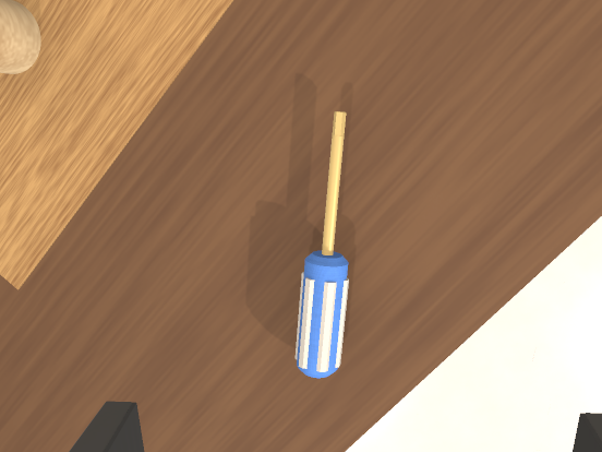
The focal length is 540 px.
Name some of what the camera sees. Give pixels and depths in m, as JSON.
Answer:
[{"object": "screwdriver", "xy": [324, 283], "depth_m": 0.235}]

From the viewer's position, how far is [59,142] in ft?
0.876

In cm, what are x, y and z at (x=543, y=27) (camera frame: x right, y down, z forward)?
(9.9, -8.0, 21.9)

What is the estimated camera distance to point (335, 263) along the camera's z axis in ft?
0.771

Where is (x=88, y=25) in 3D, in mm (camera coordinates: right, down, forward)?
(-95, -90, 254)

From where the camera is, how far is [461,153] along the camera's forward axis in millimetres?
234

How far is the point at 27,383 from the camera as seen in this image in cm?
29.7

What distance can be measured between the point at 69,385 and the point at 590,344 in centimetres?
80.3

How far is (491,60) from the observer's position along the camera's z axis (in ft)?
0.739

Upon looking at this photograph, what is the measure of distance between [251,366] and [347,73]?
5.77 inches

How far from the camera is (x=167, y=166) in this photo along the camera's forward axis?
0.260 m

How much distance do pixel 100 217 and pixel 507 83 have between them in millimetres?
197

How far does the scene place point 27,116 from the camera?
26.8cm

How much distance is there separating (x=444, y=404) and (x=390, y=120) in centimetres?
77.4

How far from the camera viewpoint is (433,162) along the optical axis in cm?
23.7
